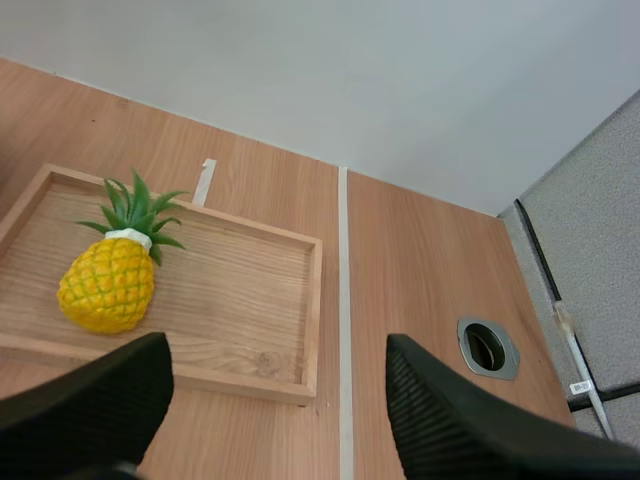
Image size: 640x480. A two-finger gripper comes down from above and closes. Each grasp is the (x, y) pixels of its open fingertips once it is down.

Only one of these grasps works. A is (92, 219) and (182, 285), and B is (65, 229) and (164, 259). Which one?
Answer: B

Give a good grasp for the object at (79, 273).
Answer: [[62, 246], [180, 261]]

